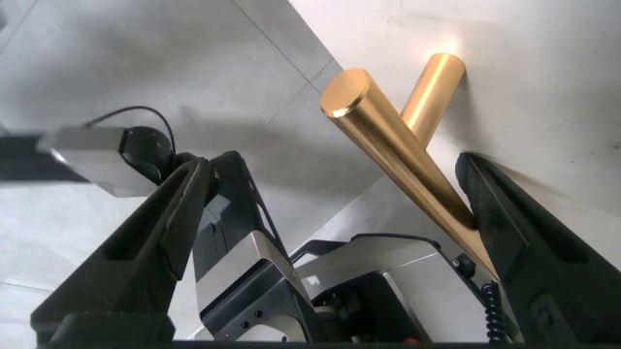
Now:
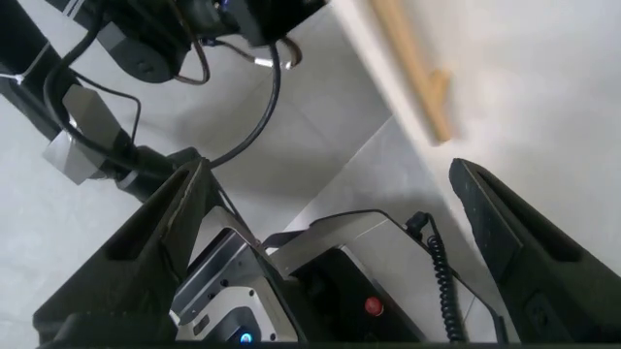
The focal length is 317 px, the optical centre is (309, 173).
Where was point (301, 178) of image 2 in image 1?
[352, 177]
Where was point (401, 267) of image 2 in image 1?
[444, 308]
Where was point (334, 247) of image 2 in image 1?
[375, 271]
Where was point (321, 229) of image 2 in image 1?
[363, 247]
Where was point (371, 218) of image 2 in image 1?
[419, 247]
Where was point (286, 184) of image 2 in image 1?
[336, 181]
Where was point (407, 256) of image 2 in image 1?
[453, 297]
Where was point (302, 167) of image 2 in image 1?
[354, 166]
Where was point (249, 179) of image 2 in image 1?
[298, 174]
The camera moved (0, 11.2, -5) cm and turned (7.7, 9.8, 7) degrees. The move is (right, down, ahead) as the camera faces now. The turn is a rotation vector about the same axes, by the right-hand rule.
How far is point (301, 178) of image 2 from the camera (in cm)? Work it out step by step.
Match in image 1: (352, 177)
Lens distortion: small
With the camera's turn undone = (352, 177) rotated by (-7.7, -9.8, -7) degrees = (301, 218)
Disparity in y = 218 − 178 = 40 px
Pixels from centre = 218 − 173 = 45 px
Depth = (focal length × move down − pixels from centre × move ahead) ÷ disparity = (317 × 11.2 − 45 × (-5)) ÷ 40 = (3550.4 − (-225)) ÷ 40 = 3775.4 ÷ 40 = 94.4 cm
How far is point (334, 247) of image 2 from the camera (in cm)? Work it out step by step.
Match in image 1: (375, 271)
Lens distortion: small
With the camera's turn undone = (375, 271) rotated by (-7.7, -9.8, -7) degrees = (336, 311)
Disparity in y = 311 − 247 = 64 px
Pixels from centre = 311 − 173 = 138 px
Depth = (focal length × move down − pixels from centre × move ahead) ÷ disparity = (317 × 11.2 − 138 × (-5)) ÷ 64 = (3550.4 − (-690)) ÷ 64 = 4240.4 ÷ 64 = 66.3 cm
